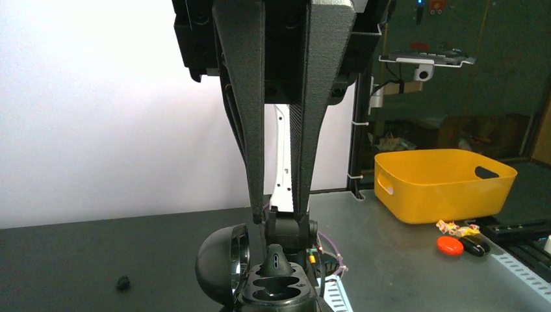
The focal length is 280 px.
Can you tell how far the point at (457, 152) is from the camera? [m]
0.833
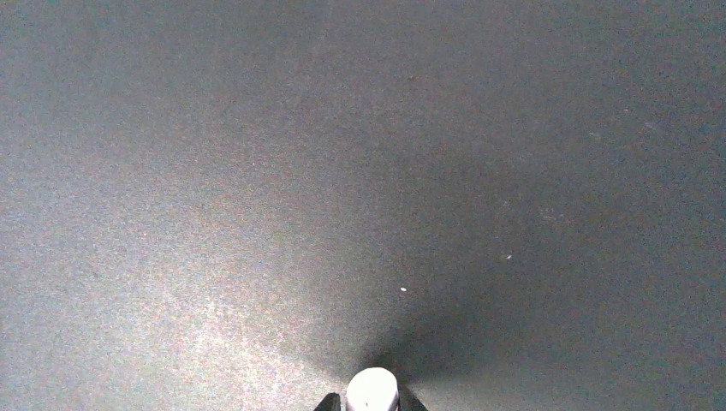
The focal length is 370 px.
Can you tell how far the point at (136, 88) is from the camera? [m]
0.131
